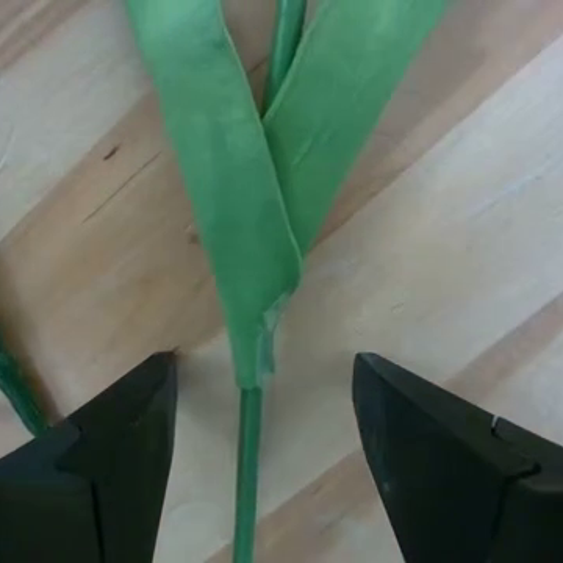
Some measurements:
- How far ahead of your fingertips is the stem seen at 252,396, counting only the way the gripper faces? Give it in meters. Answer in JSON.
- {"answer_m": 0.017}
